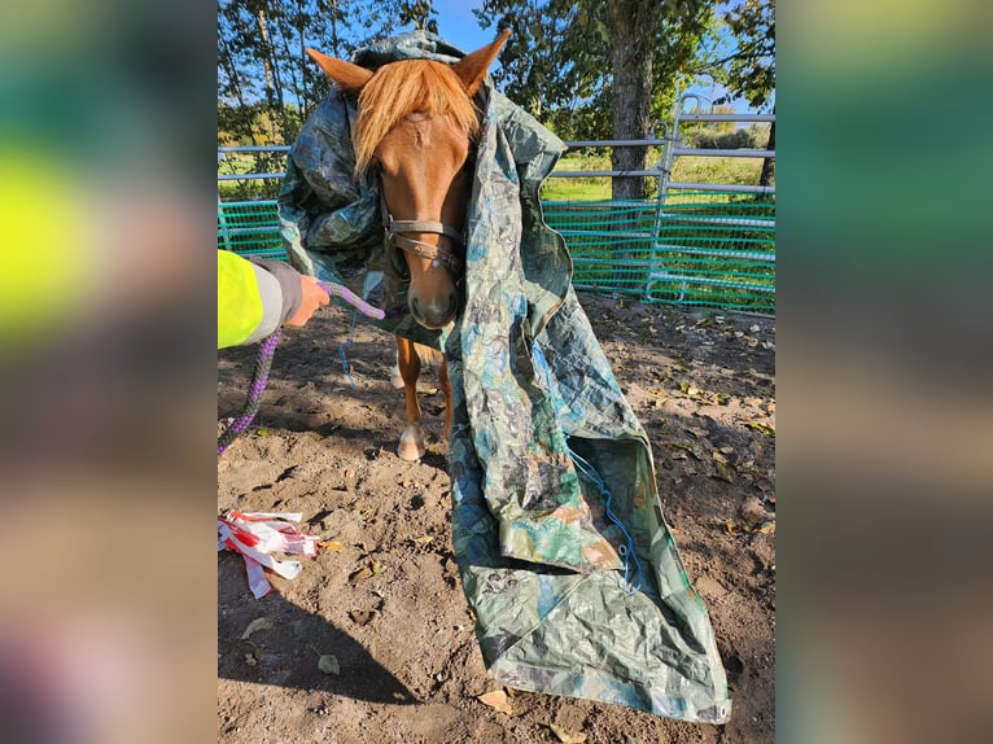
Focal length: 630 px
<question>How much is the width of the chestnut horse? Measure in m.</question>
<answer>0.36</answer>
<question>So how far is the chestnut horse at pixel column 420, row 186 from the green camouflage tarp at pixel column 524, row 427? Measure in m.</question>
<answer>0.84</answer>
